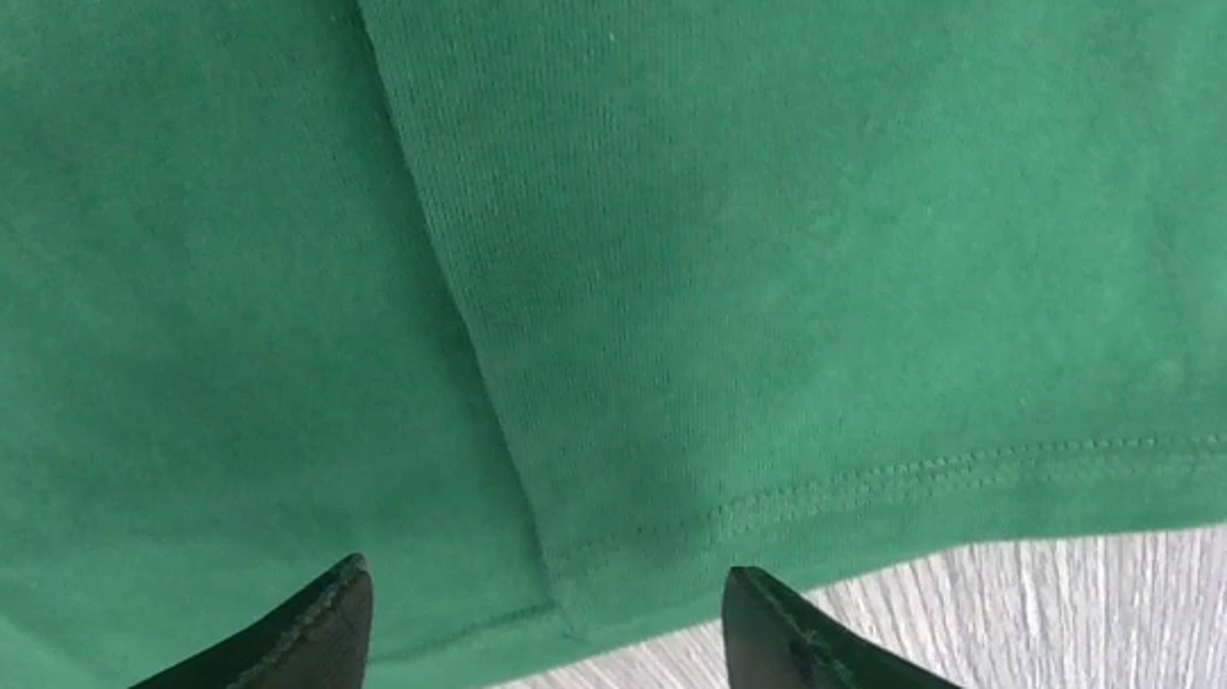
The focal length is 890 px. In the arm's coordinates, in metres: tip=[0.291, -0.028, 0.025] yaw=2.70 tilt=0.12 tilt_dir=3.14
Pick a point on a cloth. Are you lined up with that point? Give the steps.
Cloth: pixel (561, 268)
Going straight down, the gripper lands at: (550, 535)
Offset right in the picture: about 0.002 m
Offset up in the picture: about 0.052 m
Picture right, in the arm's axes = (cos(yaw), sin(yaw)) = (cos(2.70), sin(2.70)) = (-0.904, 0.427)
Picture up, in the arm's axes = (-sin(yaw), cos(yaw)) = (-0.427, -0.904)
Move = offset right * picture right + offset up * picture up = 0.002 * (-0.904, 0.427) + 0.052 * (-0.427, -0.904) = (-0.024, -0.046) m
Target = tip + move = (0.291, -0.028) + (-0.024, -0.046) = (0.267, -0.074) m
Distance to move = sqrt((-0.024)^2 + (-0.046)^2) = 0.052 m
Lined up (within 0.02 m)? 0.052 >= 0.02, so no
